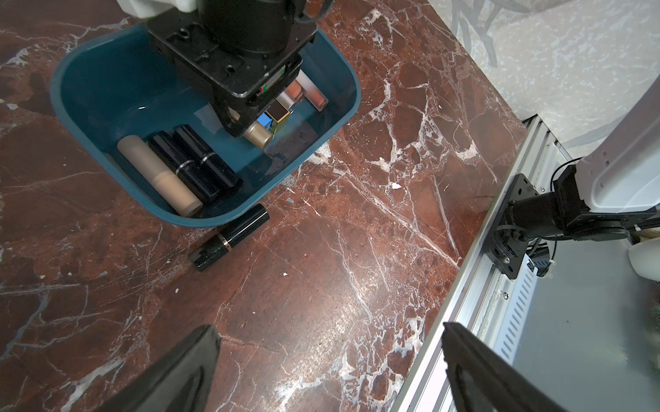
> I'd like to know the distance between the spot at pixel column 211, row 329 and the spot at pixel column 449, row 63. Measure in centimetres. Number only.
58
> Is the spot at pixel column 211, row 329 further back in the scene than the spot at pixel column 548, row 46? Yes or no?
no
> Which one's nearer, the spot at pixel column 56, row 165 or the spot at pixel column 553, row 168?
spot at pixel column 56, row 165
